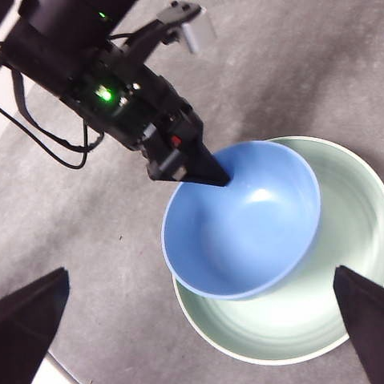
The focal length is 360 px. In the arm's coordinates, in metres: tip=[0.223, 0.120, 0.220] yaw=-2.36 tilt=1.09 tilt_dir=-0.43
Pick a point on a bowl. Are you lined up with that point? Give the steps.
Bowl: pixel (247, 220)
Going straight down, the gripper lands at: (354, 366)
Error right in the picture ≈ -0.060 m
Error up in the picture ≈ 0.124 m
Picture right, in the arm's axes = (cos(yaw), sin(yaw)) = (cos(-2.36), sin(-2.36)) = (-0.710, -0.704)
Picture up, in the arm's axes = (-sin(yaw), cos(yaw)) = (0.704, -0.710)
Move = error right · picture right + error up · picture up = -0.060 · (-0.710, -0.704) + 0.124 · (0.704, -0.710) = (0.130, -0.046) m
New position = tip + move = (0.223, 0.120) + (0.130, -0.046) = (0.353, 0.074) m
Distance to move = √(0.130² + (-0.046)²) = 0.138 m
Lined up (within 0.02 m)? 0.138 ≥ 0.02, so no
